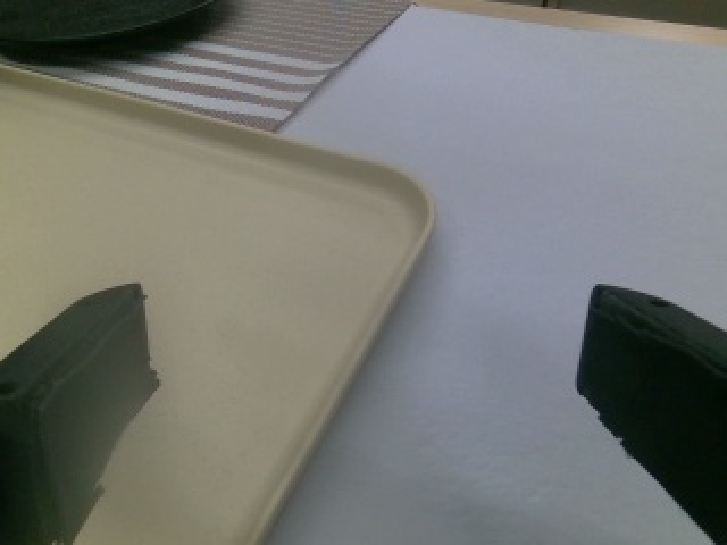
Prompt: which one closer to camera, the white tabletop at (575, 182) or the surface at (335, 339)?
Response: surface at (335, 339)

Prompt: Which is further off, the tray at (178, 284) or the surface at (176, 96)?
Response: surface at (176, 96)

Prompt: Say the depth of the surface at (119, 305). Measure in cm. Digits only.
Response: 7.6

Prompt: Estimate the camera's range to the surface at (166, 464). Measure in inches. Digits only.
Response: 5.5

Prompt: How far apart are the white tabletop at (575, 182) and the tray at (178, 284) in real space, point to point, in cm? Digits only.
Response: 18.1

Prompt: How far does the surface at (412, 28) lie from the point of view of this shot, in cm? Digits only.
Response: 34.8

